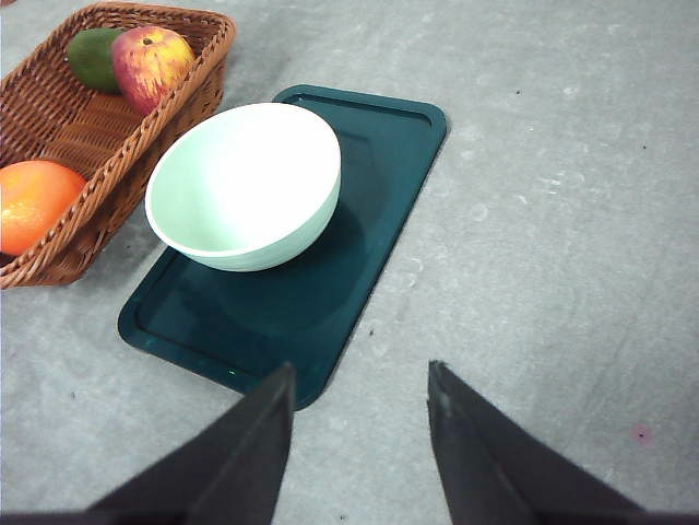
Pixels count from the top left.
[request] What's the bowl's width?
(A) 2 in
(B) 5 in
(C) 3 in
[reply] (B) 5 in
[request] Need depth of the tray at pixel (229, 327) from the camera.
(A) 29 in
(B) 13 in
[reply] (B) 13 in
